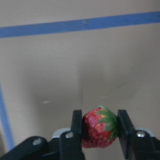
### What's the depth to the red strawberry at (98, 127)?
138 millimeters

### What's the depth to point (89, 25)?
165 millimeters

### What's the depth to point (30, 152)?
99 millimeters

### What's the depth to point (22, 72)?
184 millimeters

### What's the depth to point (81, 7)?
161 millimeters

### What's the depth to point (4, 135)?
206 millimeters

